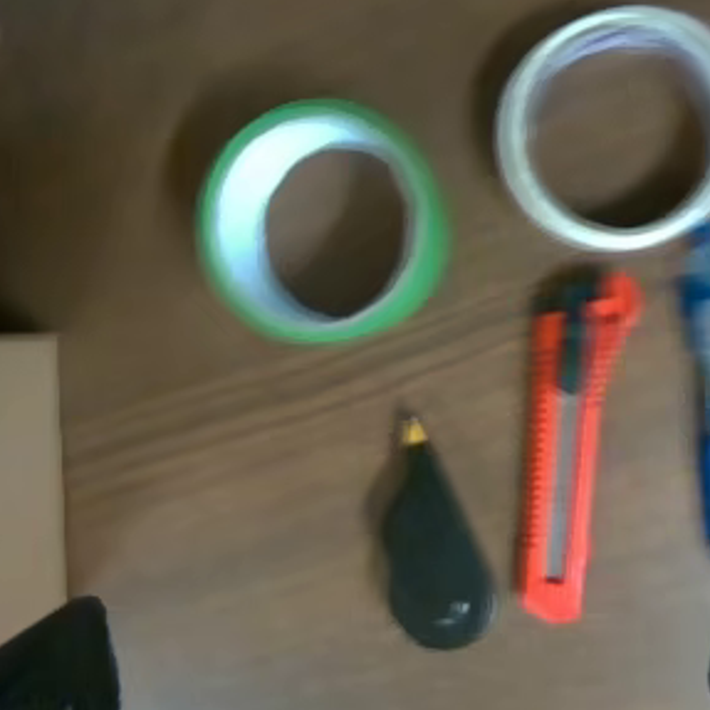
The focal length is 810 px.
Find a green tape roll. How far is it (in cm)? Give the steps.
Location: (320, 124)
Edge pixels: (201, 254), (439, 189)
Apparent size = sqrt((439 - 201)^2 + (254 - 189)^2) = 247 px
Physical size ≈ 9.4 cm
Depth = focal length * physical size / apparent size = 810 * 9.4 / 247 = 30.8 cm
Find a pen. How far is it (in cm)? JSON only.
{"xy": [706, 260], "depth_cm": 32.4}
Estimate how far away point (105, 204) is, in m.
0.36
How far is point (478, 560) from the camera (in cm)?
33.3
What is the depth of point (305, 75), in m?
0.35
